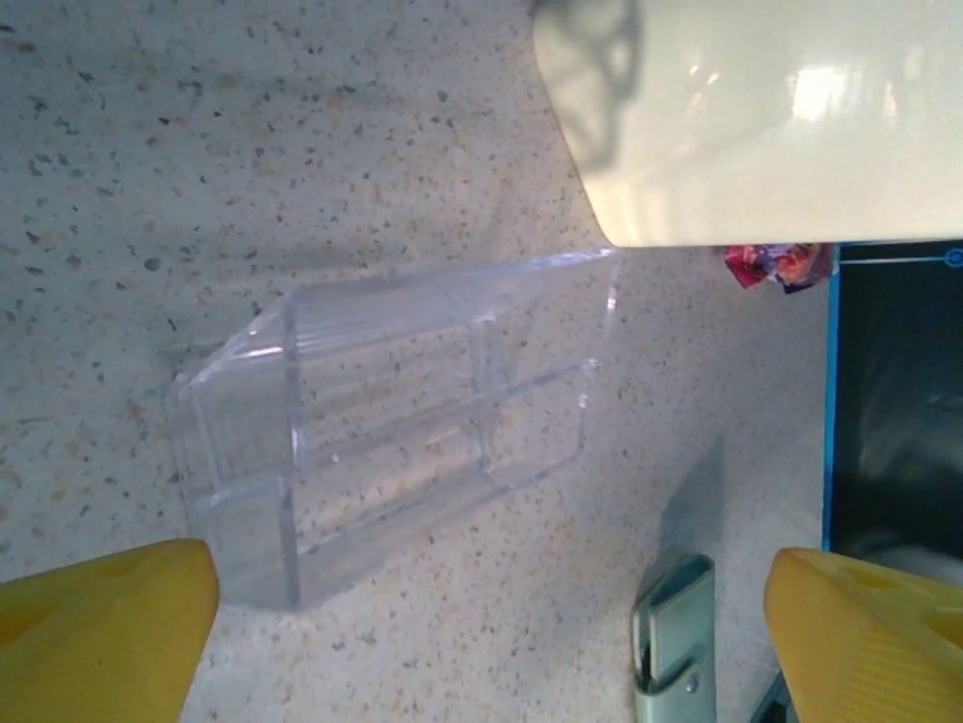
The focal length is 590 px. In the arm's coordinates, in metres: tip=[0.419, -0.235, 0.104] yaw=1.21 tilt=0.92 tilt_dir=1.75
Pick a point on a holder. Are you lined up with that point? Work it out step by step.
Holder: pixel (677, 640)
Where the gripper would land if it went straight down: (236, 478)
Offset right in the picture ~ 0.232 m
Offset up in the picture ~ -0.131 m
Picture right, in the arm's axes = (cos(yaw), sin(yaw)) = (cos(1.21), sin(1.21)) = (0.353, 0.936)
Picture up, in the arm's axes = (-sin(yaw), cos(yaw)) = (-0.936, 0.353)
Move = offset right * picture right + offset up * picture up = 0.232 * (0.353, 0.936) + (-0.131) * (-0.936, 0.353) = (0.205, 0.171) m
New position = tip + move = (0.419, -0.235) + (0.205, 0.171) = (0.624, -0.064) m
Distance to move = sqrt(0.205**2 + 0.171**2) = 0.267 m
Lined up (within 0.02 m)? 0.267 >= 0.02, so no
